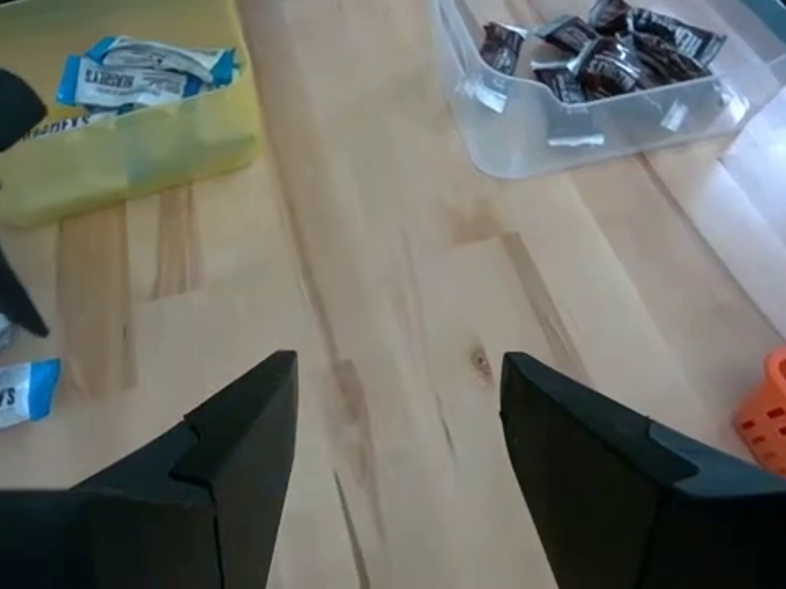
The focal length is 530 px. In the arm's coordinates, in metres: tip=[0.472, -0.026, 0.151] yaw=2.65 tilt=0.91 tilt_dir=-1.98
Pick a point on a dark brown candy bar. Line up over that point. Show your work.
Dark brown candy bar: at (569, 31)
Going straight down, the gripper lands at: (419, 506)
Offset right in the image: about 0.115 m
Offset up in the image: about 0.289 m
Image right, in the arm's axes = (cos(yaw), sin(yaw)) = (cos(2.65), sin(2.65)) = (-0.882, 0.472)
Image up, in the arm's axes = (-sin(yaw), cos(yaw)) = (-0.472, -0.882)
Move = offset right * image right + offset up * image up = 0.115 * (-0.882, 0.472) + 0.289 * (-0.472, -0.882) = (-0.238, -0.201) m
Goal = tip + move = (0.472, -0.026) + (-0.238, -0.201) = (0.234, -0.227) m
Distance to move = sqrt((-0.238)^2 + (-0.201)^2) = 0.312 m
Already lined up (within 0.02 m)? 0.312 >= 0.02, so no
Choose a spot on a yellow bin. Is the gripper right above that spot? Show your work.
Yellow bin: at (164, 146)
Going straight down, the gripper lands at: (419, 506)
Offset right in the image: about -0.133 m
Offset up in the image: about 0.186 m
Image right, in the arm's axes = (cos(yaw), sin(yaw)) = (cos(2.65), sin(2.65)) = (-0.882, 0.472)
Image up, in the arm's axes = (-sin(yaw), cos(yaw)) = (-0.472, -0.882)
Move = offset right * image right + offset up * image up = -0.133 * (-0.882, 0.472) + 0.186 * (-0.472, -0.882) = (0.030, -0.227) m
Goal = tip + move = (0.472, -0.026) + (0.030, -0.227) = (0.502, -0.253) m
Distance to move = sqrt(0.030^2 + (-0.227)^2) = 0.229 m
Lined up (within 0.02 m)? 0.229 >= 0.02, so no
